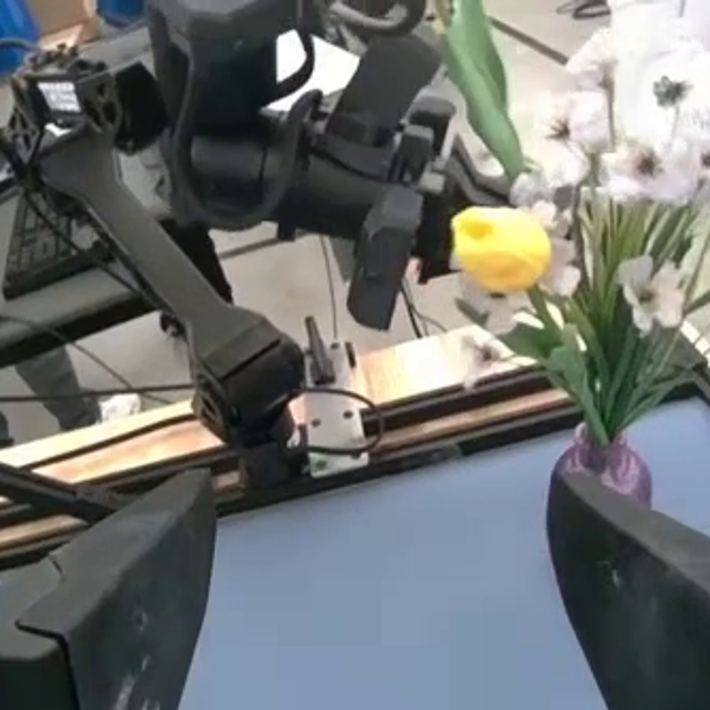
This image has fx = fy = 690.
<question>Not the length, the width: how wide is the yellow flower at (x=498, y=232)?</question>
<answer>3.6 cm</answer>
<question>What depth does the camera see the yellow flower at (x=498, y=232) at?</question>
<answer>26.9 cm</answer>
